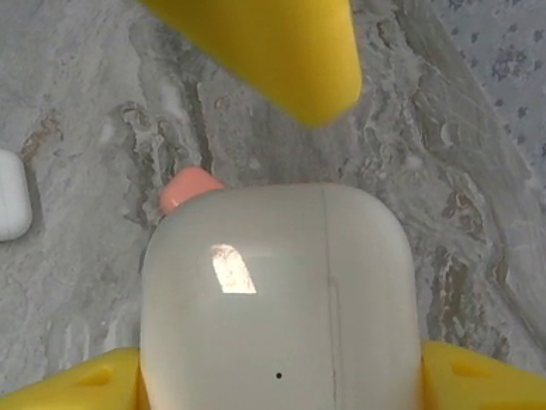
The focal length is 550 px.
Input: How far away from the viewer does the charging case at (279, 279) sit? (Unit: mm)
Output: roughly 81 millimeters
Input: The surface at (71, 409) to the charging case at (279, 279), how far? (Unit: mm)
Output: roughly 32 millimeters
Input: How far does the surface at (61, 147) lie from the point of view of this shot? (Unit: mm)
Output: roughly 375 millimeters
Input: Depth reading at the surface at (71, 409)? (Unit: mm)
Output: roughly 73 millimeters
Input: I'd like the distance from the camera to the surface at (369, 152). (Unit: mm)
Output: roughly 505 millimeters
